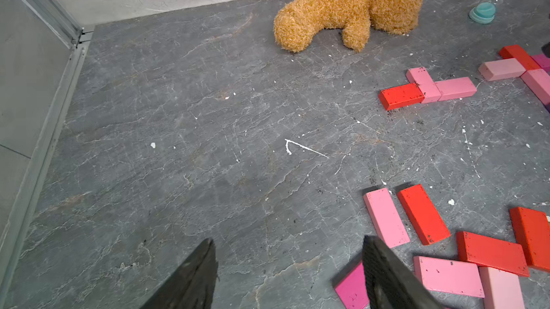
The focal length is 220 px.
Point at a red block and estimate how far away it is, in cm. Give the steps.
Pixel: (481, 250)
Opposite edges: (489, 266), (496, 239)
Span in the image = sqrt((496 - 489)^2 + (266 - 239)^2) = 28 px
Physical span ≈ 2.9 cm
Distance = focal length * physical span / span in the image = 220 * 2.9 / 28 = 22.8 cm
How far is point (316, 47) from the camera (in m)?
0.422
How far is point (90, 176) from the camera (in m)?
0.310
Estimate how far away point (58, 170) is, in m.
0.316
